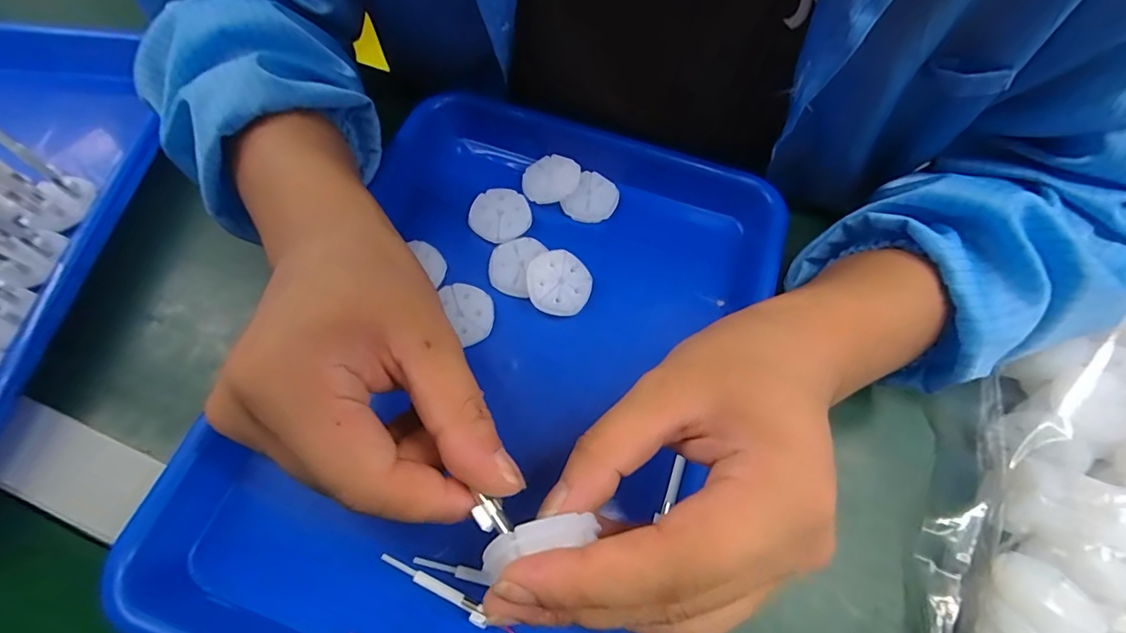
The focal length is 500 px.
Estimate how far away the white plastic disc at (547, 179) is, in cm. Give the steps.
Edge pixels: (521, 179), (579, 179)
Real span ≈ 3.8 cm
Span in pixels = 579 − 521 = 58 px
Depth = focal length × real span / span in pixels = 500 × 3.8 / 58 = 32.8 cm
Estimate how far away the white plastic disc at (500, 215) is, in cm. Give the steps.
Edge pixels: (467, 218), (532, 218)
Real span ≈ 4.0 cm
Span in pixels = 532 − 467 = 65 px
Depth = focal length × real span / span in pixels = 500 × 4.0 / 65 = 30.8 cm
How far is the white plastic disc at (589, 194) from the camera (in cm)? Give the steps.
Edge pixels: (607, 178), (576, 221)
Real span ≈ 3.4 cm
Span in pixels = √((607 − 576)² + (221 − 178)²) = 53 px
Depth = focal length × real span / span in pixels = 500 × 3.4 / 53 = 32.1 cm
